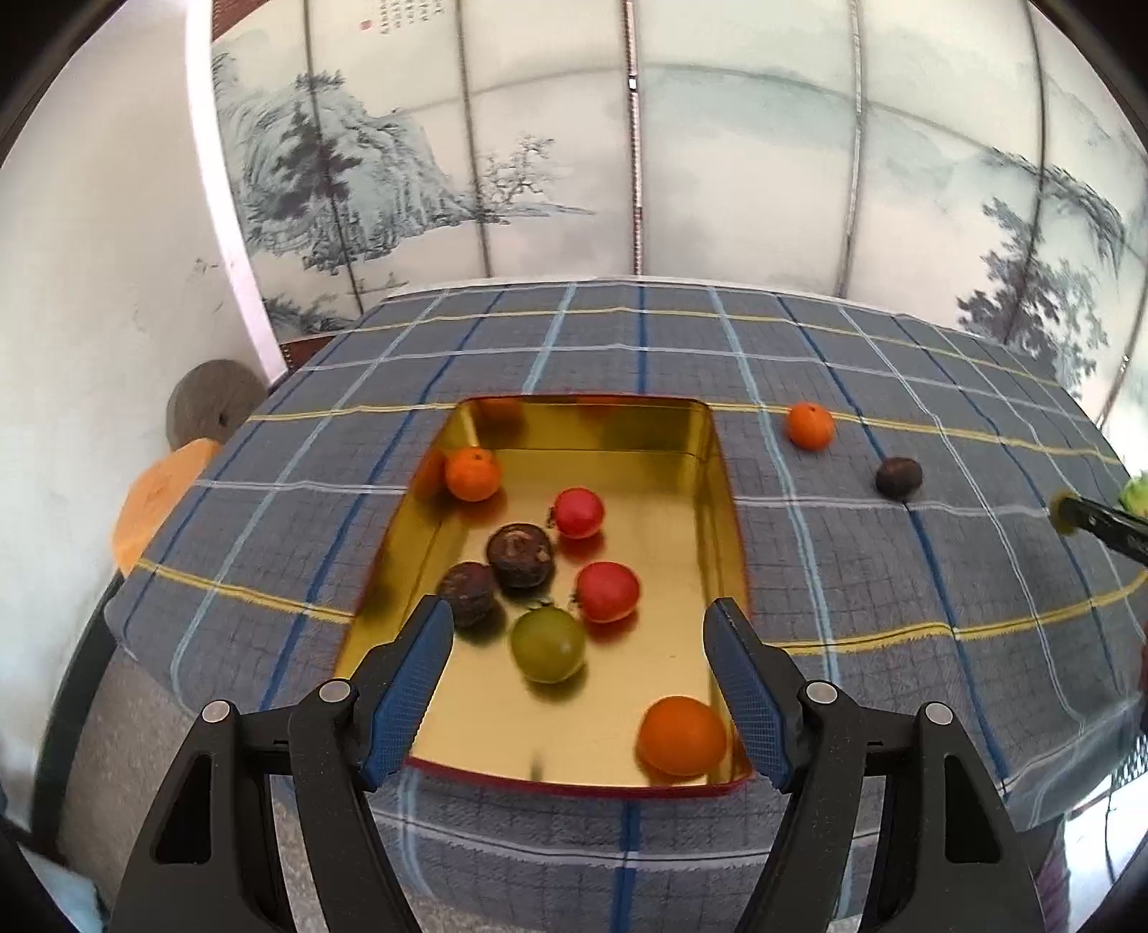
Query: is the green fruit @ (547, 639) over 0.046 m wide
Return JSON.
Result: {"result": false}
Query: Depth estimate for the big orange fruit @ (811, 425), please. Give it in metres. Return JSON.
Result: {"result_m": 0.295}
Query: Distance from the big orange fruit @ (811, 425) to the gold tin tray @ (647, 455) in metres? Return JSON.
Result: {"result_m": 0.128}
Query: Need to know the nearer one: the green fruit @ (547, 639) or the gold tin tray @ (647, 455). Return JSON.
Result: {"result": "green fruit"}
